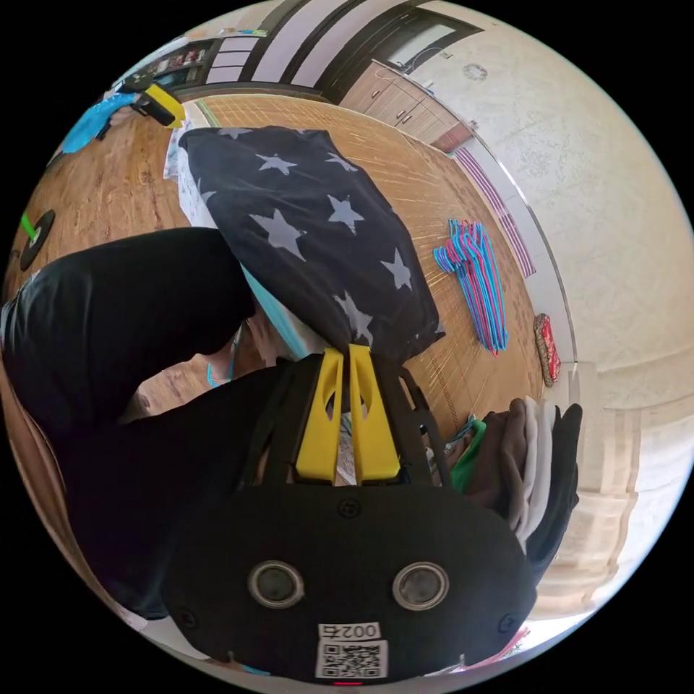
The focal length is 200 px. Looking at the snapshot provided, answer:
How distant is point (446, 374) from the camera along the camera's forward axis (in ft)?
1.375

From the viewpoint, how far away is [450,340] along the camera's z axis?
1.473ft

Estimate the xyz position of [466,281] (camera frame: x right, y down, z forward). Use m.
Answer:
(0.337, -0.199, 0.505)

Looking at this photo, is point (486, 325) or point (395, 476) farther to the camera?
point (486, 325)

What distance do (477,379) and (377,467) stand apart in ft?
1.878

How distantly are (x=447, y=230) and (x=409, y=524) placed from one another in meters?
0.779

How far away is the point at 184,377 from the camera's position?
0.560 meters

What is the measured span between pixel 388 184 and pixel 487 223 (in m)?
1.137

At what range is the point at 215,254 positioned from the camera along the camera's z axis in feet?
0.647

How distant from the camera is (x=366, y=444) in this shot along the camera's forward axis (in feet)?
0.222

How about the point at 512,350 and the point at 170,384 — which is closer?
the point at 170,384

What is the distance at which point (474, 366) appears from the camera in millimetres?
507

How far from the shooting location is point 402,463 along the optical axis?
0.061 meters

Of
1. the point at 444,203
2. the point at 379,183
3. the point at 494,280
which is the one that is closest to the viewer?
the point at 379,183

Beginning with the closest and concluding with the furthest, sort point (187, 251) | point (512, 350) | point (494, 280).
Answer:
1. point (187, 251)
2. point (494, 280)
3. point (512, 350)

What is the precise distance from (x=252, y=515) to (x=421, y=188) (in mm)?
864

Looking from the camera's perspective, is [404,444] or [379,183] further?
[379,183]

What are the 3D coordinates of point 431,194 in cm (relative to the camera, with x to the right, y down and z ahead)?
(30.9, -58.5, 59.1)

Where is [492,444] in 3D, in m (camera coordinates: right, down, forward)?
(0.195, 0.126, 0.217)

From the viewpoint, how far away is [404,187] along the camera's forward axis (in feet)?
1.599

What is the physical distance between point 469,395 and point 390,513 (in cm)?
53.0

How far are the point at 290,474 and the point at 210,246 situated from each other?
0.857 feet

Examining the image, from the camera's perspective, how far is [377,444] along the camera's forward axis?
67 mm
